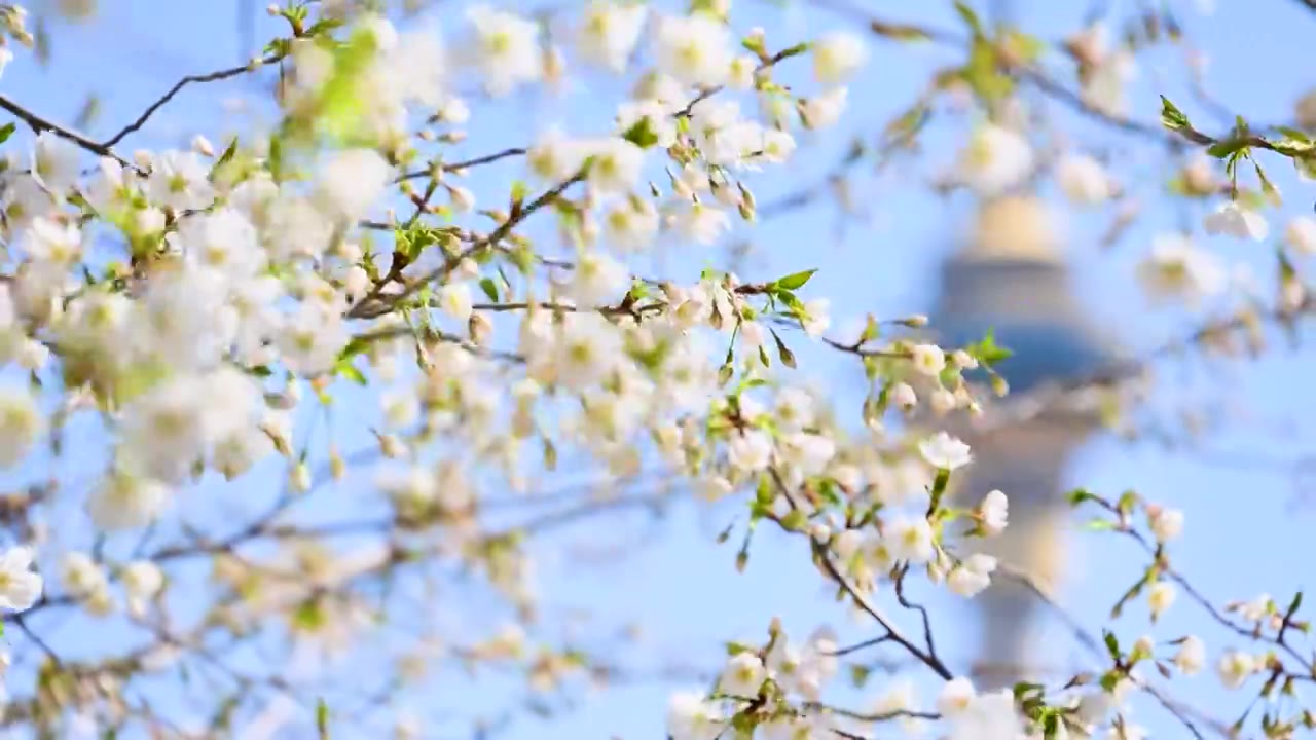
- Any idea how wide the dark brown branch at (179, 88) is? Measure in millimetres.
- around 4 mm
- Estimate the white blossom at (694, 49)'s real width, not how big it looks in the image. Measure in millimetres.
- around 31 mm
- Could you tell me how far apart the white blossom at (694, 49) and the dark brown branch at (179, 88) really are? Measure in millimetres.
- around 221 mm
